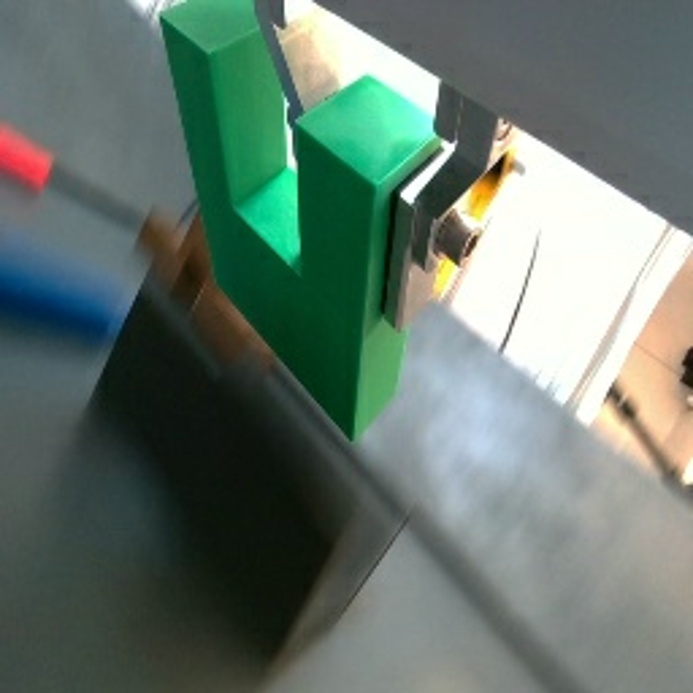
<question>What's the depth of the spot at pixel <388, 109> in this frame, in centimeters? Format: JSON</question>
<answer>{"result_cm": 12.0}</answer>
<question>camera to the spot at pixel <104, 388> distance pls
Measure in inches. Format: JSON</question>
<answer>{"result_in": 7.2}</answer>
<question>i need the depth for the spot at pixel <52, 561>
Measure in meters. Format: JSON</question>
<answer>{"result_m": 0.116}</answer>
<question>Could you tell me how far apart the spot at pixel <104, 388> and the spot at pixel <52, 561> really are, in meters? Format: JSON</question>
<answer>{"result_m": 0.078}</answer>
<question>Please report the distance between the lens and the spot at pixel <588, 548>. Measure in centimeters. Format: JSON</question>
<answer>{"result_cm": 34.7}</answer>
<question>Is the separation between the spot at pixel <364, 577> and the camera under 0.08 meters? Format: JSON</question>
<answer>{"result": false}</answer>
